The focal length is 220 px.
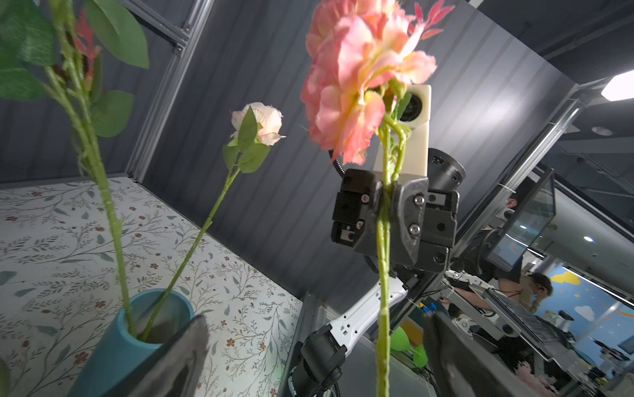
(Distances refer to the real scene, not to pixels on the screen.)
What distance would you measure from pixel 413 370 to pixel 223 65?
1.143 metres

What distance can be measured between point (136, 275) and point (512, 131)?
1012mm

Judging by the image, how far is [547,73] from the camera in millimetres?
586

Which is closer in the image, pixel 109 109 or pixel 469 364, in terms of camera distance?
pixel 469 364

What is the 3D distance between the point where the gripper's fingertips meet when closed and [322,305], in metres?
0.752

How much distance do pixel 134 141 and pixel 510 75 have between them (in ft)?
3.738

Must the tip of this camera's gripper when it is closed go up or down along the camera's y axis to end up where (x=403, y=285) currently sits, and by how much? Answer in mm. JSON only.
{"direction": "down", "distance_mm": 137}

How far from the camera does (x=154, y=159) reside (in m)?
0.781

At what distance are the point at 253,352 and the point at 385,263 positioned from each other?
505 millimetres

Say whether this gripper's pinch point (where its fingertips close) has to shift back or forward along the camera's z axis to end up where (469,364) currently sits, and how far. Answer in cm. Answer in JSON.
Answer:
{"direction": "back", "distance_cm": 2.5}

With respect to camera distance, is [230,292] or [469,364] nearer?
[469,364]

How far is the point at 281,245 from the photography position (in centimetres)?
77.5

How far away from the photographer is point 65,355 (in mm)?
330

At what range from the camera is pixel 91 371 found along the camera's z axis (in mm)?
214

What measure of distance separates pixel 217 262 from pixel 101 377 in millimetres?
461

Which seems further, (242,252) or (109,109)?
(242,252)

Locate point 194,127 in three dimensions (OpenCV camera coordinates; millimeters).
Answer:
(-407, -222, 739)

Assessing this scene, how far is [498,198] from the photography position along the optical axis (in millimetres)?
637

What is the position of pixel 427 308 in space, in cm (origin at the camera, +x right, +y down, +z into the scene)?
(45.3, 42.3, 91.6)

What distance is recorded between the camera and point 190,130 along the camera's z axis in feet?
2.437

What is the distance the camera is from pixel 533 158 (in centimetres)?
60.5

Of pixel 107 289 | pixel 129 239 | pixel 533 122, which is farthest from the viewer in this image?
pixel 533 122

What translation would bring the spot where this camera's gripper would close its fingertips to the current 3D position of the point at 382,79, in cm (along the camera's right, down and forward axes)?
(3.2, -10.4, 1.2)

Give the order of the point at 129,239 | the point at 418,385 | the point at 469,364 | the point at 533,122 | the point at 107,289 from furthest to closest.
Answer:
the point at 418,385 > the point at 533,122 > the point at 129,239 > the point at 107,289 > the point at 469,364

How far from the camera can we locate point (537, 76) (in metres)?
0.589

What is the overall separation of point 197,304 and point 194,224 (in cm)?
30.6

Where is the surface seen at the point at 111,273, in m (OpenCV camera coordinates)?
(-0.427, 0.144, 0.461)
